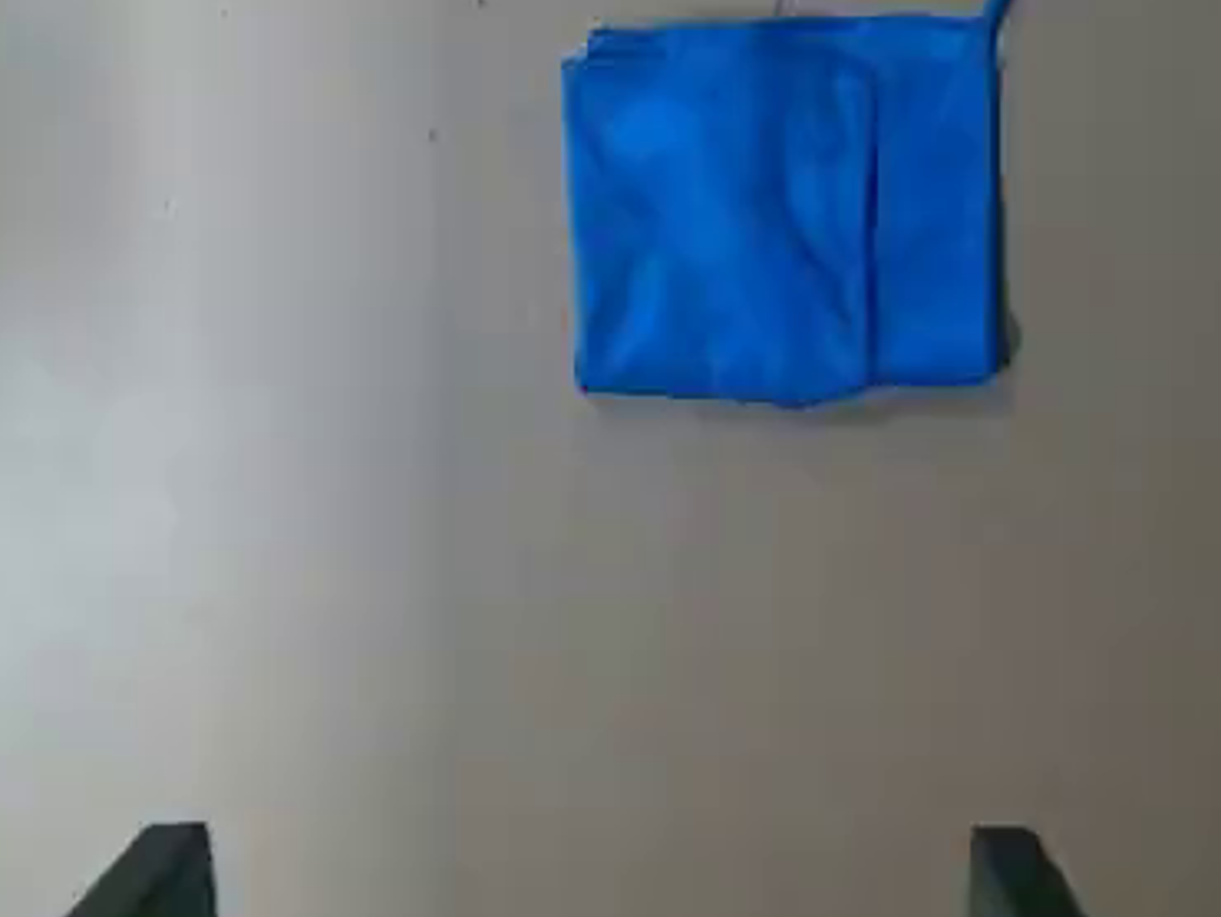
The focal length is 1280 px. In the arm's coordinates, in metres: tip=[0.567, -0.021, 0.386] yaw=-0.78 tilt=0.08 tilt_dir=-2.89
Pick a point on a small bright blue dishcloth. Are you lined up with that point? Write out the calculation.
Small bright blue dishcloth: pixel (787, 239)
Going straight down, the gripper lands at: (689, 359)
Error right in the picture ≈ 0.039 m
Error up in the picture ≈ 0.047 m
Picture right, in the arm's axes = (cos(yaw), sin(yaw)) = (cos(-0.78), sin(-0.78)) = (0.711, -0.703)
Picture up, in the arm's axes = (-sin(yaw), cos(yaw)) = (0.703, 0.711)
Move = error right * picture right + error up * picture up = 0.039 * (0.711, -0.703) + 0.047 * (0.703, 0.711) = (0.061, 0.006) m
New position = tip + move = (0.567, -0.021) + (0.061, 0.006) = (0.628, -0.015) m
Length of the move = sqrt(0.061^2 + 0.006^2) = 0.061 m
Lined up (within 0.02 m)? 0.061 >= 0.02, so no
